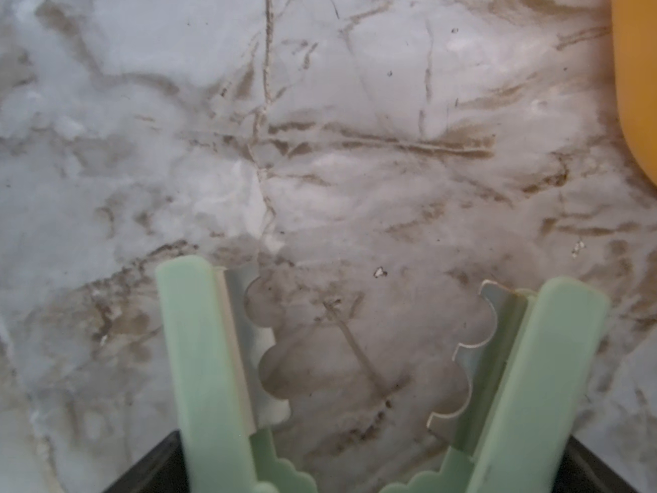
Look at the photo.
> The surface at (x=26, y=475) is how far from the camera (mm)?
I'd estimate 111 millimetres.
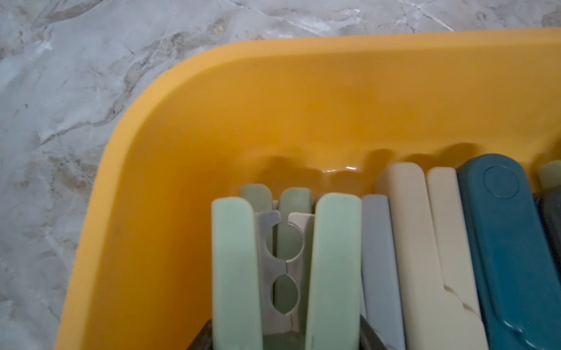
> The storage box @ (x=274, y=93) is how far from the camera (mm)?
I'd estimate 102 millimetres.
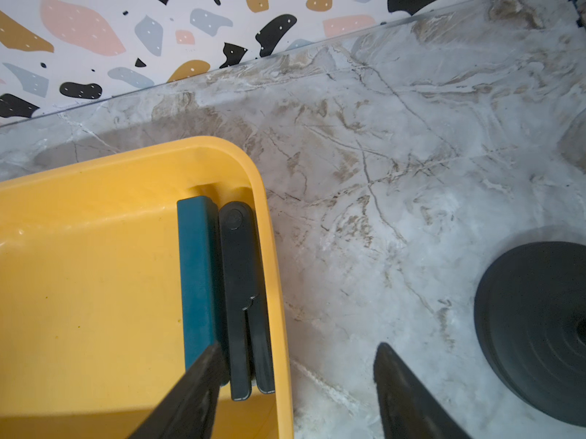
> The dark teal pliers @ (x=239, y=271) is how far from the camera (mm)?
I'd estimate 198 millimetres.
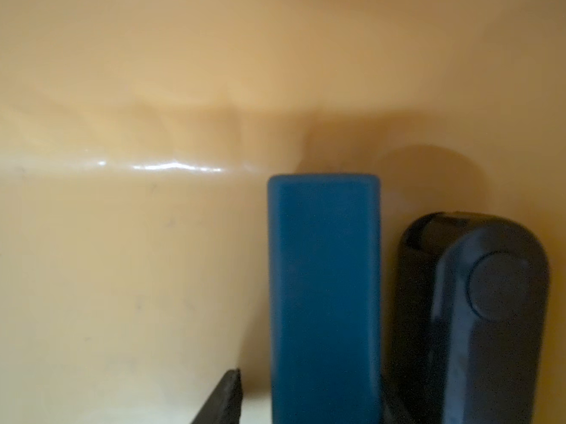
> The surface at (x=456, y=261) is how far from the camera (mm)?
I'd estimate 66 millimetres.
